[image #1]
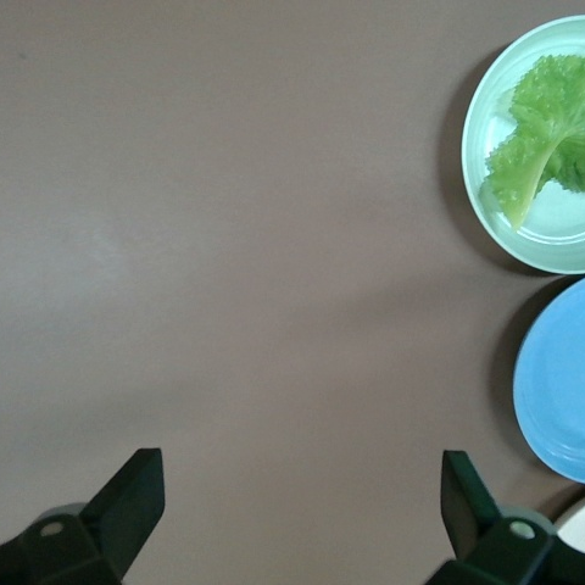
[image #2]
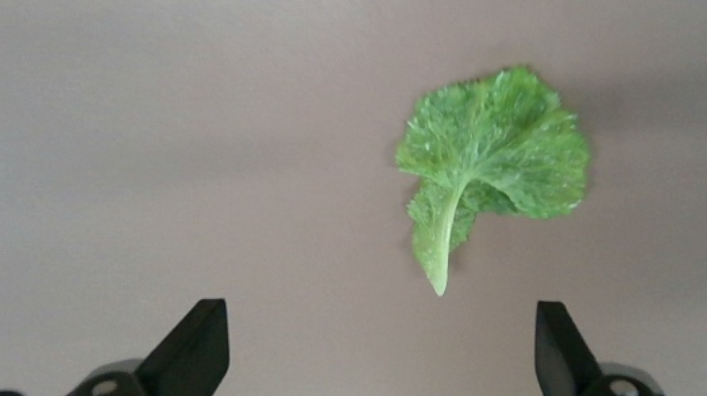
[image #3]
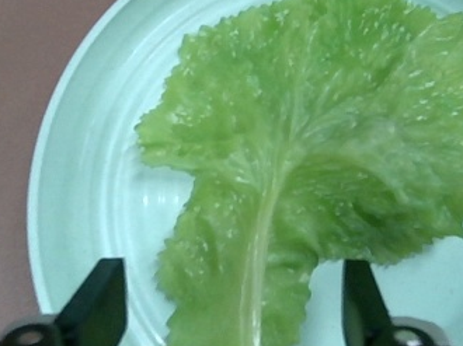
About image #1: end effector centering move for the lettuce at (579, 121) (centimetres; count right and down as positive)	21, -18
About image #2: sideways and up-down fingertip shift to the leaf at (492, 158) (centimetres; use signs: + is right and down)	6, -3
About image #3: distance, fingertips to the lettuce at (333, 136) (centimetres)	6
